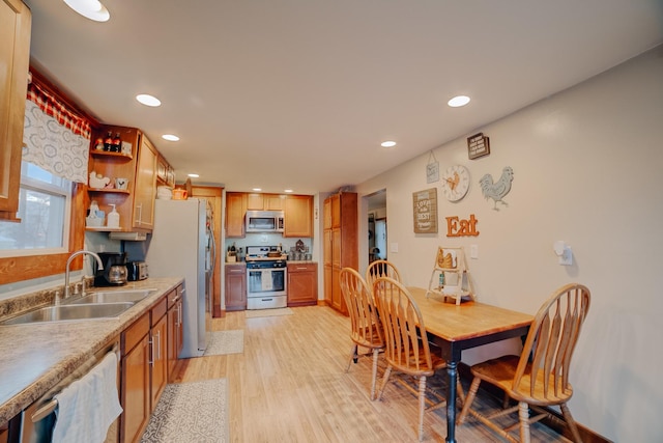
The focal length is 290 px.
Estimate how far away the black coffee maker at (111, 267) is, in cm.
247.9
